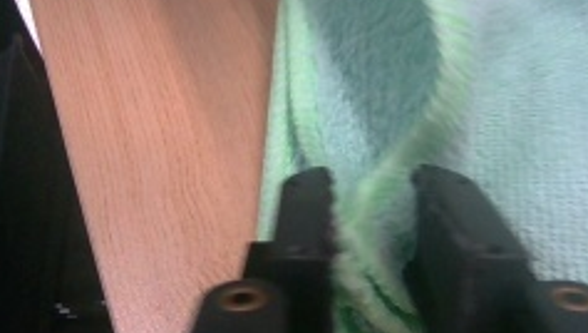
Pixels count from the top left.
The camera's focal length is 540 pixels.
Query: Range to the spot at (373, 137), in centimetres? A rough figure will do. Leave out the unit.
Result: 12
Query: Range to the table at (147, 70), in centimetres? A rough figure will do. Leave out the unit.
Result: 17
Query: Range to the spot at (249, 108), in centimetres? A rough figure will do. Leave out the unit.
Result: 16
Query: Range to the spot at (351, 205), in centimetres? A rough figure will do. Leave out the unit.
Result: 11
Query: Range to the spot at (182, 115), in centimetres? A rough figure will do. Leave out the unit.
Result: 16
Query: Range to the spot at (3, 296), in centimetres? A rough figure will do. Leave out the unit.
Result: 16
